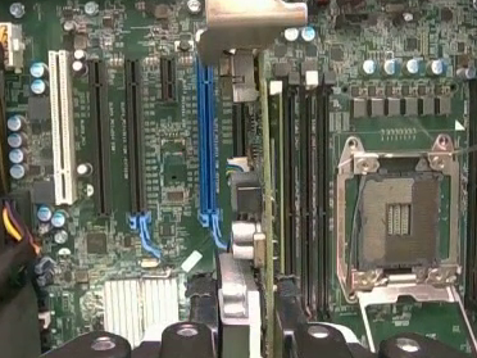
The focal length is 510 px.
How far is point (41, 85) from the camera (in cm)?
28.2
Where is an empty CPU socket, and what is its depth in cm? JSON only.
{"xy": [399, 213], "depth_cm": 30.6}
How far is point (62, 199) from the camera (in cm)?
28.1
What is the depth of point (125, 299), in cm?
29.7
